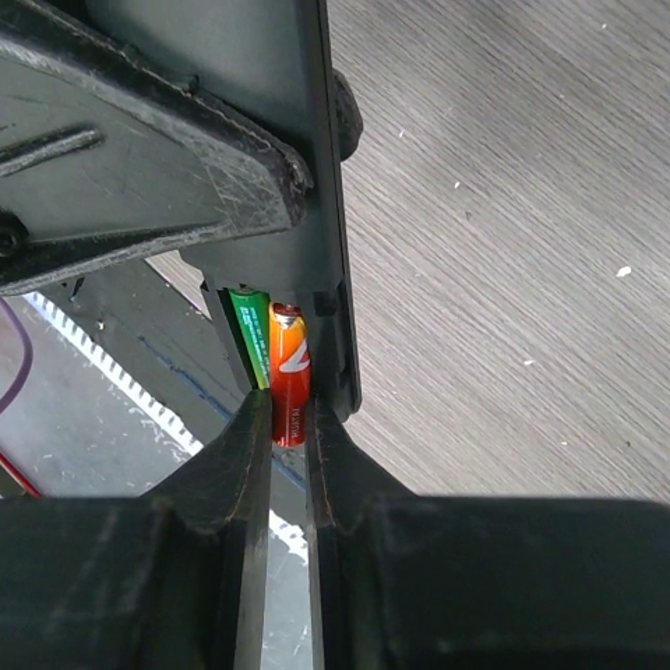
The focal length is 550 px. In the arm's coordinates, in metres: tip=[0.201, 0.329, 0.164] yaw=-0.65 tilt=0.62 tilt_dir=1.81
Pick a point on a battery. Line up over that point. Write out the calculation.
Battery: pixel (289, 352)
Spot straight below the gripper: (442, 244)
Error right in the image ~ 0.005 m (measured parallel to the ground, though from here the point appears left of the landing spot)
Error up in the image ~ 0.021 m (measured parallel to the ground, though from here the point appears below the landing spot)
Image right, in the arm's axes = (cos(yaw), sin(yaw)) = (cos(-0.65), sin(-0.65)) = (0.796, -0.605)
Image up, in the arm's axes = (-sin(yaw), cos(yaw)) = (0.605, 0.796)
Move = error right * image right + error up * image up = 0.005 * (0.796, -0.605) + 0.021 * (0.605, 0.796) = (0.017, 0.014) m
New position = tip + move = (0.201, 0.329) + (0.017, 0.014) = (0.218, 0.343) m
Length of the move = sqrt(0.017**2 + 0.014**2) = 0.022 m
Lined up before moving (within 0.02 m)? 0.022 >= 0.02, so no
